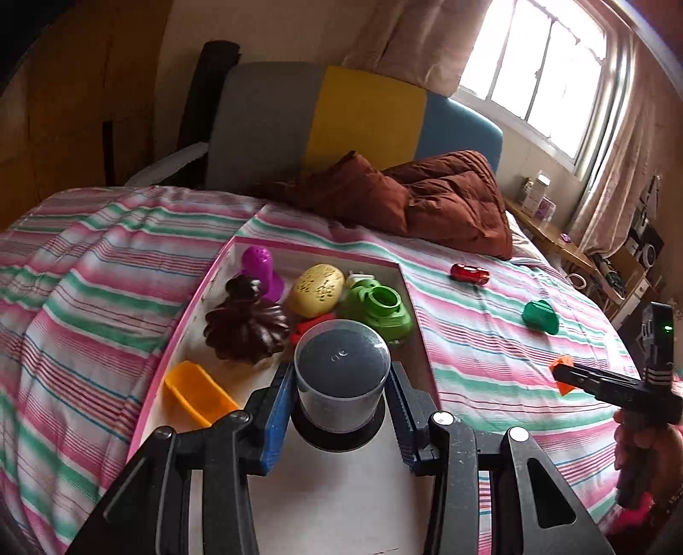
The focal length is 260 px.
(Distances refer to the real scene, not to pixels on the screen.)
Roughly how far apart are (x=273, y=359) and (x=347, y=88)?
92.0 cm

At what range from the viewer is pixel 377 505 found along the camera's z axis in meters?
0.127

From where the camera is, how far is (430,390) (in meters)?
0.176

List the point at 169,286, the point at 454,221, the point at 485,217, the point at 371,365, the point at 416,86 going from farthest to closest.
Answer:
the point at 416,86 > the point at 485,217 > the point at 454,221 > the point at 169,286 > the point at 371,365

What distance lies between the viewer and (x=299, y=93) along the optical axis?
695 mm

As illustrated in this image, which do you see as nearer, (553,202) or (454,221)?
(454,221)

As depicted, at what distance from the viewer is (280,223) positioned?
360mm

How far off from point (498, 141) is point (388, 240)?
0.886m

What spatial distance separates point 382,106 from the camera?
2.375ft

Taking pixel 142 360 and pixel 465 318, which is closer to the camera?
pixel 142 360

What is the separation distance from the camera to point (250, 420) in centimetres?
7.5

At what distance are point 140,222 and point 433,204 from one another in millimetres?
477

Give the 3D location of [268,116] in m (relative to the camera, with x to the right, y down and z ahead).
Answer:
(-0.245, -0.632, 0.731)

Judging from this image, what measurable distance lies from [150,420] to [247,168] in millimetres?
921

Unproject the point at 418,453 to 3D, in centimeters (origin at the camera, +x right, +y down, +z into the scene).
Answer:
(2.4, 4.7, 6.7)

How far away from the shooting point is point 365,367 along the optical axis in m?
0.106

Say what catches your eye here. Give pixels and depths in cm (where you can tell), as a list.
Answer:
- purple toy [261,267]: 22.4 cm
- green toy [377,307]: 20.7 cm
- wooden side shelf [551,232]
- orange scoop [194,394]: 13.9 cm
- pink-rimmed tray [416,311]

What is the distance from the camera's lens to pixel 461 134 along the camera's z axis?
0.768 metres
